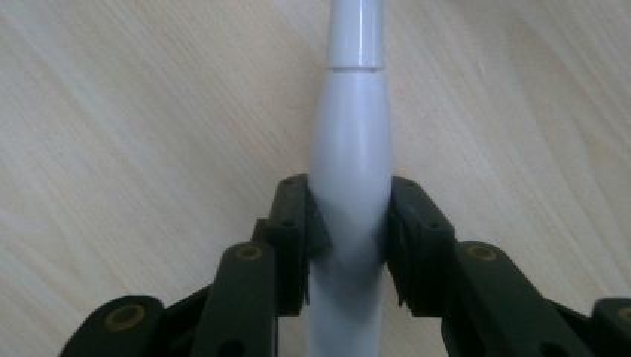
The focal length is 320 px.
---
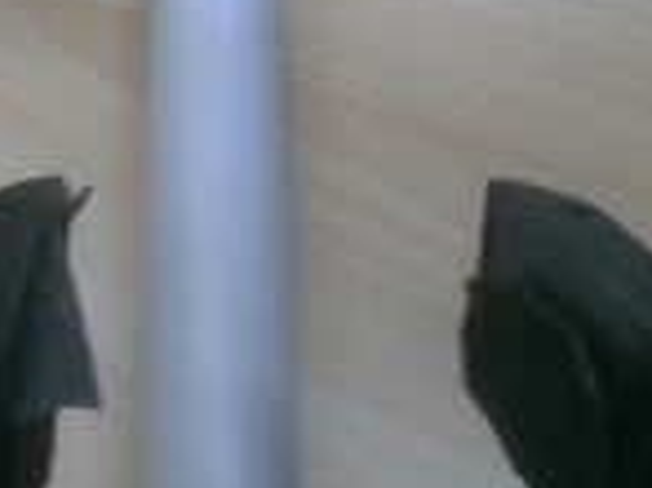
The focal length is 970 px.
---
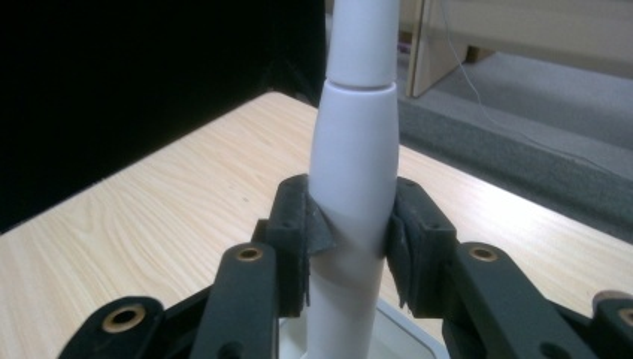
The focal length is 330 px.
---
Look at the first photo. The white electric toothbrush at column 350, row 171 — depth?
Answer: approx. 8.7 centimeters
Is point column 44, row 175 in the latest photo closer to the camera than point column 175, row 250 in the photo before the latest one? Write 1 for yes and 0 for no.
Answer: 0
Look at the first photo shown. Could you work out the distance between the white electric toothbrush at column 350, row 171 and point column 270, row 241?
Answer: approx. 2.9 centimeters
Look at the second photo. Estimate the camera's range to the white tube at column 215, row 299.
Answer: approx. 15.4 centimeters
